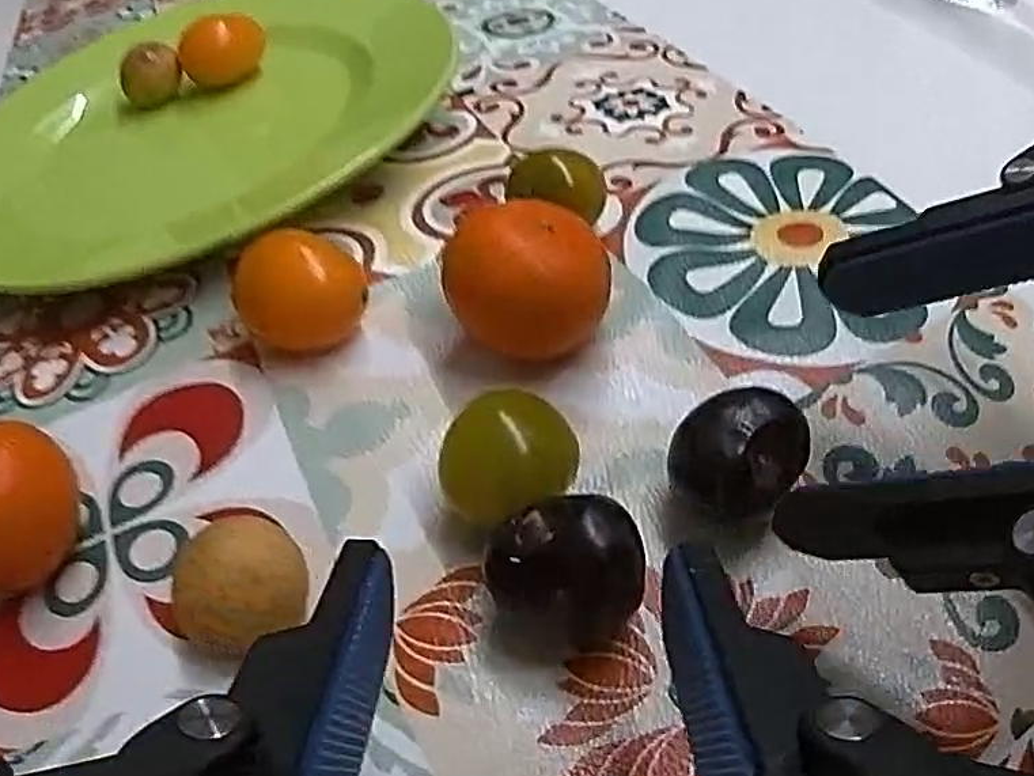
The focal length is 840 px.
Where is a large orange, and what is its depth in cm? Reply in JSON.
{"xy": [527, 277], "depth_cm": 18.0}
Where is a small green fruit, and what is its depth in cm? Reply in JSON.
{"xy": [148, 76], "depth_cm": 29.9}
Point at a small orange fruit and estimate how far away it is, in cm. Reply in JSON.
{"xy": [224, 49], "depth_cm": 30.3}
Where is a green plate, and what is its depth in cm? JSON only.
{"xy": [86, 208], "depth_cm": 26.3}
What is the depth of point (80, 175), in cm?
28.1
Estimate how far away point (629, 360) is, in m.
0.199
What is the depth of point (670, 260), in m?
0.222
